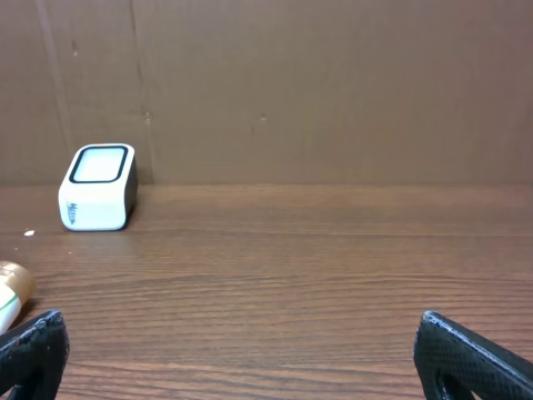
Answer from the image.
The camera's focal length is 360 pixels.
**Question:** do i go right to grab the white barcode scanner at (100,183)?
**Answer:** No

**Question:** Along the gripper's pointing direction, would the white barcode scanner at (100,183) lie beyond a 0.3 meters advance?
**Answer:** Yes

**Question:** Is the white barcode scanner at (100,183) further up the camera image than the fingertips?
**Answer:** Yes

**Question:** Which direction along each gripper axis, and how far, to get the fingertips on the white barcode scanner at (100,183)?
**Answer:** Left by 0.192 meters, then down by 0.115 meters, then forward by 0.382 meters

